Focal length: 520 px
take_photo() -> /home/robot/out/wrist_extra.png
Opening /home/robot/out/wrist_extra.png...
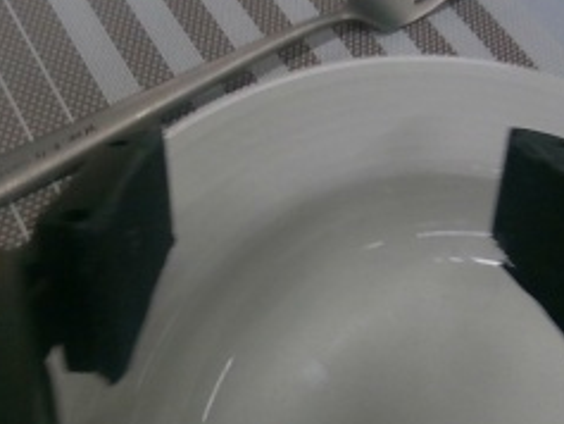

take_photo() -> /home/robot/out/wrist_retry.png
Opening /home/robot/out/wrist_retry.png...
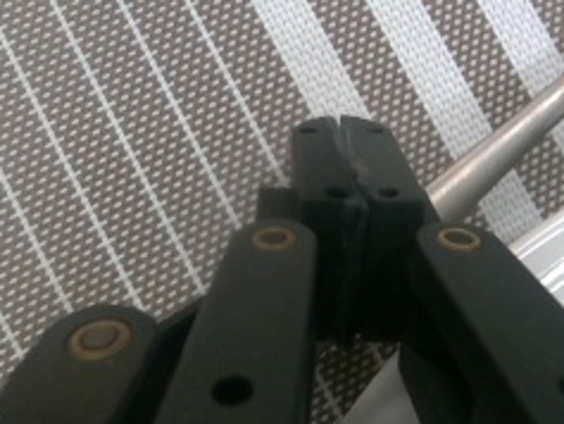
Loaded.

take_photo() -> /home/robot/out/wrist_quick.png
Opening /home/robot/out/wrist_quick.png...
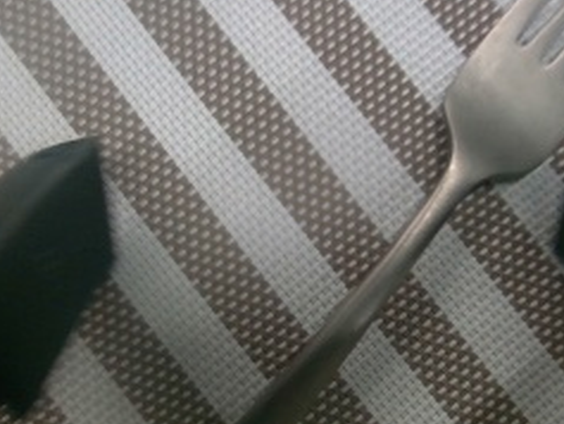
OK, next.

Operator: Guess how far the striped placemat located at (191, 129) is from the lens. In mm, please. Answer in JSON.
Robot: {"value_mm": 99}
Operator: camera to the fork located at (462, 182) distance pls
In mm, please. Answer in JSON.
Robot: {"value_mm": 94}
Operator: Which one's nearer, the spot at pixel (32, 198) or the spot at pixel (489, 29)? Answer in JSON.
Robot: {"value": "spot at pixel (32, 198)"}
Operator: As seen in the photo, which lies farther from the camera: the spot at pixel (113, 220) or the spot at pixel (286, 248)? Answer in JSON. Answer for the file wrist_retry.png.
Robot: {"value": "spot at pixel (113, 220)"}
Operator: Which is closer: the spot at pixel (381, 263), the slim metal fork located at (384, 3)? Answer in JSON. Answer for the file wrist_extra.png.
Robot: {"value": "spot at pixel (381, 263)"}
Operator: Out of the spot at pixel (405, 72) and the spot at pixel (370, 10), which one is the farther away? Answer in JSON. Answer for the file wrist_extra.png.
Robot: {"value": "spot at pixel (370, 10)"}
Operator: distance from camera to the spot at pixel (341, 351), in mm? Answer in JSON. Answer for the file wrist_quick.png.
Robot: {"value_mm": 95}
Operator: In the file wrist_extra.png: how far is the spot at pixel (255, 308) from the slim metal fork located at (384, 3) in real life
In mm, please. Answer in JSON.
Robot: {"value_mm": 117}
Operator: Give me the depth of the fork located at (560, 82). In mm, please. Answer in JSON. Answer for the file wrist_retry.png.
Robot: {"value_mm": 111}
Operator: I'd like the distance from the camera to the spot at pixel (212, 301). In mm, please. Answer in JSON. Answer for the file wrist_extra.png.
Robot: {"value_mm": 119}
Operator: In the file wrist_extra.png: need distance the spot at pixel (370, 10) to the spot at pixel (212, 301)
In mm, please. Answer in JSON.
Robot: {"value_mm": 117}
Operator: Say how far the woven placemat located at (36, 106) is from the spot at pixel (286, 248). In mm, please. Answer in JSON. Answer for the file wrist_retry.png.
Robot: {"value_mm": 67}
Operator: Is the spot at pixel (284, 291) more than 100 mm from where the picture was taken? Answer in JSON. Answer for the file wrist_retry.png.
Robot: {"value": false}
